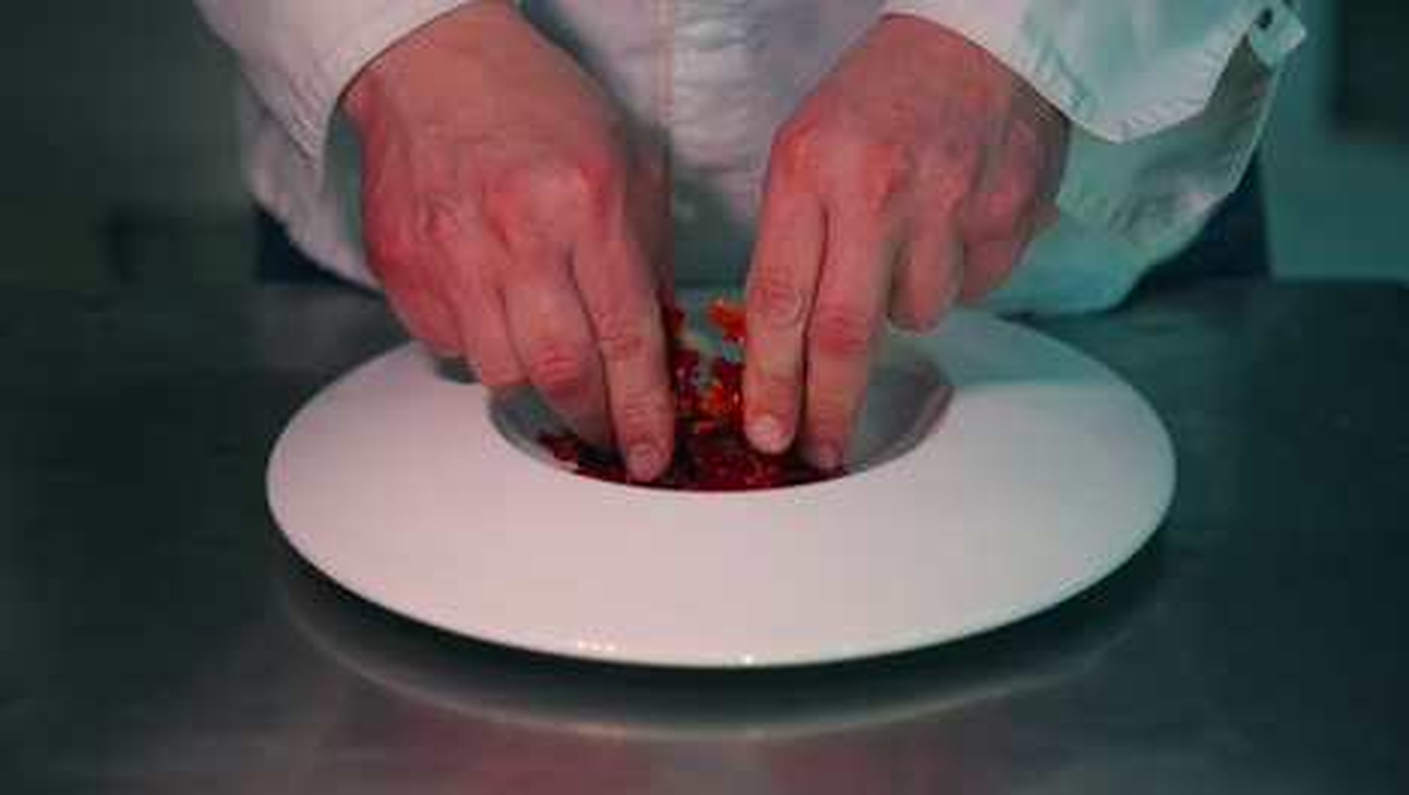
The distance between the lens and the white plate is 0.790 m.
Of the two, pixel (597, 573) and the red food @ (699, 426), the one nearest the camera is pixel (597, 573).
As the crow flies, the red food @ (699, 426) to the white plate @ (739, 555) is 0.137 m.
